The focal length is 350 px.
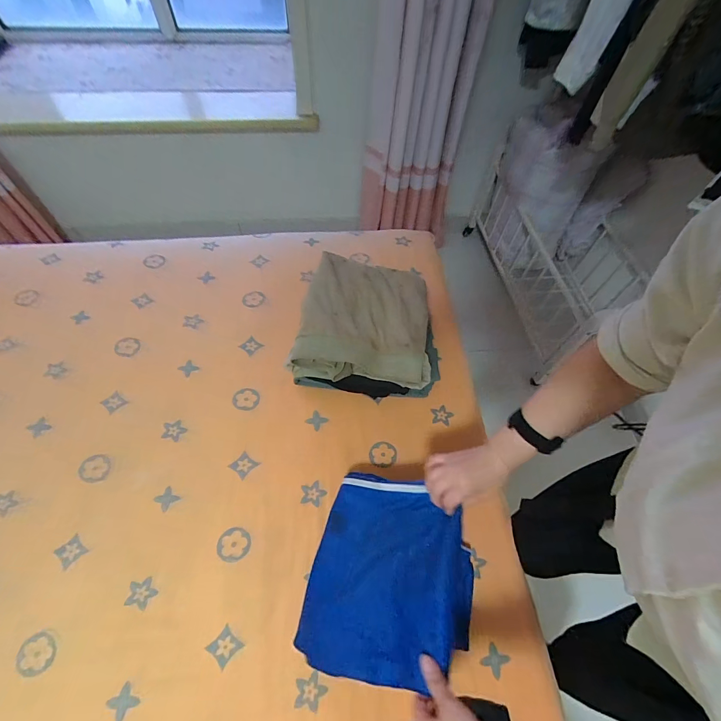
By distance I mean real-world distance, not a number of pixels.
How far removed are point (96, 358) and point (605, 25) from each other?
58.86 inches

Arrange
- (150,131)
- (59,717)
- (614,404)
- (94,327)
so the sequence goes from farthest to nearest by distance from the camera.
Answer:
(150,131), (94,327), (59,717), (614,404)

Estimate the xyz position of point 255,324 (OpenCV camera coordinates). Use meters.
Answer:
(-0.271, -0.094, 0.901)

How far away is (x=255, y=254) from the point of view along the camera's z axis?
1004 millimetres

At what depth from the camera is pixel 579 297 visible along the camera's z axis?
4.627 feet

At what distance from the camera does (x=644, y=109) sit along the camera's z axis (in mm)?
773

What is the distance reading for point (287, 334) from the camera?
2.895ft

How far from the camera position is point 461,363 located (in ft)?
4.72

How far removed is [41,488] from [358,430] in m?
0.63

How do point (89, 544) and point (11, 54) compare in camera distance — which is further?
point (11, 54)

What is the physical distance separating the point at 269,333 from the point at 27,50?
2.04 meters

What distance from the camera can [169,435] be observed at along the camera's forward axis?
2.453ft

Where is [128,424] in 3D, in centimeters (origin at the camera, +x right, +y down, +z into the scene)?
(-49.9, 13.8, 75.1)

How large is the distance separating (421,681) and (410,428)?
417 mm

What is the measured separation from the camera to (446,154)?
1306mm

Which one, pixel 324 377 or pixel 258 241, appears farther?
pixel 258 241

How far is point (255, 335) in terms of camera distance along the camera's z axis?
880 mm

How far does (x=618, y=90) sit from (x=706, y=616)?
37.46 inches

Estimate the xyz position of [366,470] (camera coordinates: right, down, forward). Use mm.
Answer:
(13, 229, 726)

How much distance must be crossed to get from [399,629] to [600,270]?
1.49 metres

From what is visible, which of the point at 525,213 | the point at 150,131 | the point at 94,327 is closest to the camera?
the point at 94,327

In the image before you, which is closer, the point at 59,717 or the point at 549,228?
the point at 59,717

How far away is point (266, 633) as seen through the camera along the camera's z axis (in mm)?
581
